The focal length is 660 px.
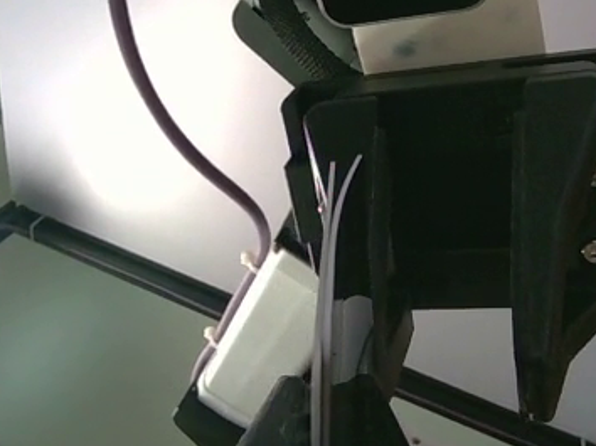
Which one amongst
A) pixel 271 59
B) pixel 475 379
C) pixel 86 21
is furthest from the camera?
pixel 475 379

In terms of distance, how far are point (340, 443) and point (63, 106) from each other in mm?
818

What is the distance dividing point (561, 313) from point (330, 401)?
51 mm

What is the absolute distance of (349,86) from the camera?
0.18 m

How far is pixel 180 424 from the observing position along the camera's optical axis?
0.46m

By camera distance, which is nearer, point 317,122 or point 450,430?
point 317,122

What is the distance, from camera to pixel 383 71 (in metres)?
0.19

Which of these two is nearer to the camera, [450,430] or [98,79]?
[98,79]

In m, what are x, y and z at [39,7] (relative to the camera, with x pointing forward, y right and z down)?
(0.744, -0.295, -0.246)

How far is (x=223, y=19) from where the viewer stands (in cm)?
65.9

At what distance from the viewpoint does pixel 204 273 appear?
892 mm

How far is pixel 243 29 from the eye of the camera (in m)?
0.27

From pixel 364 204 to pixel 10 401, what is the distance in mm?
1451

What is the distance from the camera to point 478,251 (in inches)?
7.18

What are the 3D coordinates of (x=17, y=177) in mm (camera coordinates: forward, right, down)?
(933, -393, -65)

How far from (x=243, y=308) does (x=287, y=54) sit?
0.17 meters

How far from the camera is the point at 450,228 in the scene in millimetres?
185

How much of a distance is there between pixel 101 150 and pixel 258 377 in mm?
509

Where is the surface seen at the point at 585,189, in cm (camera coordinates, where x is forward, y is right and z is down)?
(13.3, 5.9, -0.7)

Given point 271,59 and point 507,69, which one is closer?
point 507,69

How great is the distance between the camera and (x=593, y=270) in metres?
0.16

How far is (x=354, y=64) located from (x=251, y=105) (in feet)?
1.54

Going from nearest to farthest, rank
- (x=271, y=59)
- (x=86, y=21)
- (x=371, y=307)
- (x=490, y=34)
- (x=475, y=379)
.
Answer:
(x=371, y=307)
(x=490, y=34)
(x=271, y=59)
(x=86, y=21)
(x=475, y=379)
